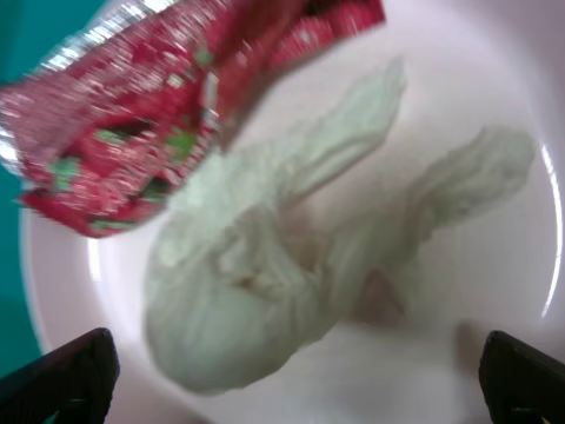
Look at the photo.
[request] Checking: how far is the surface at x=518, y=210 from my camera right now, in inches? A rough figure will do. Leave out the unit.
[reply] 4
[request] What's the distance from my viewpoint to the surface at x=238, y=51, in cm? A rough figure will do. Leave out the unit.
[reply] 12
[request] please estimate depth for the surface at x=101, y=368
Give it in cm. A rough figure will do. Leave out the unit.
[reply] 9
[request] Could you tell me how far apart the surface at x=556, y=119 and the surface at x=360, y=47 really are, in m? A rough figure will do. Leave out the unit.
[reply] 0.06
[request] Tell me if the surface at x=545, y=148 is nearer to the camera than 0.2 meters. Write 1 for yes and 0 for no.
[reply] 1
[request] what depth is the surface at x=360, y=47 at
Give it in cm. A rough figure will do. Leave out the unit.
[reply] 12
